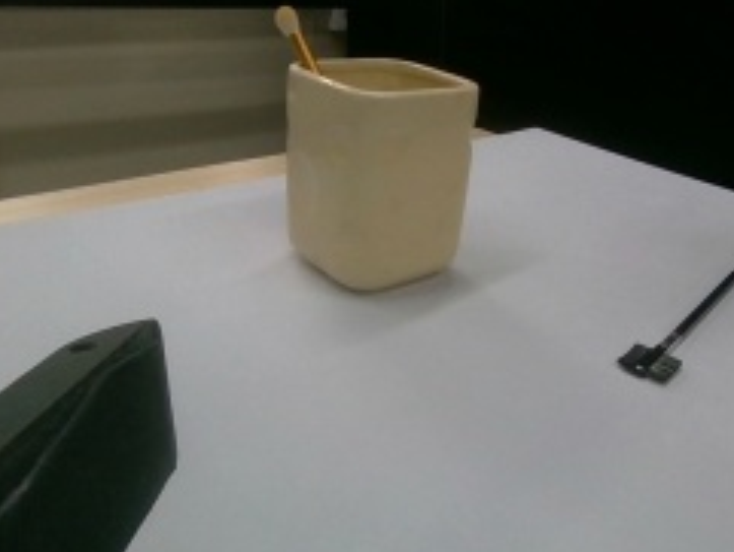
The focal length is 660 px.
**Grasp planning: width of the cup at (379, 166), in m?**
0.098 meters

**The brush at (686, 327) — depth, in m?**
0.362 meters

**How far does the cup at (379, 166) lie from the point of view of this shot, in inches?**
12.8 inches

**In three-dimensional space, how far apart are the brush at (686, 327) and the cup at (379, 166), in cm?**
18.8 centimeters

